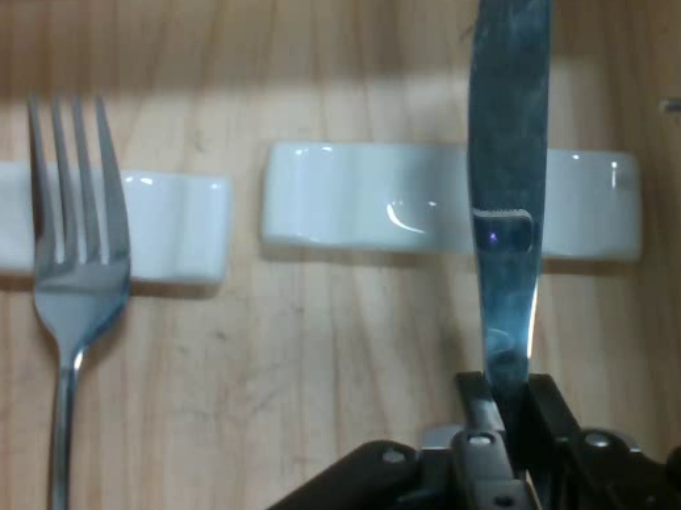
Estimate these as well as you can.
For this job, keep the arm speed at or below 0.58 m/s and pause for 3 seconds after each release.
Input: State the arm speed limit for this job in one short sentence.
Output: The arm speed limit is 0.58 m/s.
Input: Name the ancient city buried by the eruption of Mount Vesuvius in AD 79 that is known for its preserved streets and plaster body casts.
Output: Pompeii
Input: Is the spot at pixel [463, 387] out past 8 cm from the camera? True or false?
Output: true
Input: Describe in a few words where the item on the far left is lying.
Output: Across the left white rest
Input: Tell me the depth offset from the silver knife located at [510, 157] to the spot at pixel [618, 306]. In centimeters, please. Just the number.
Output: 6.7
Input: I want to know how far the fork located at [76, 268] is from the camera. In centimeters, please. Just the number.
Output: 23.7
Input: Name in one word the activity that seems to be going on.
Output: Placing
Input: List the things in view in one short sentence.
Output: A fork, a knife held in a black gripper, and two glossy white rectangular rests are on a wooden surface.
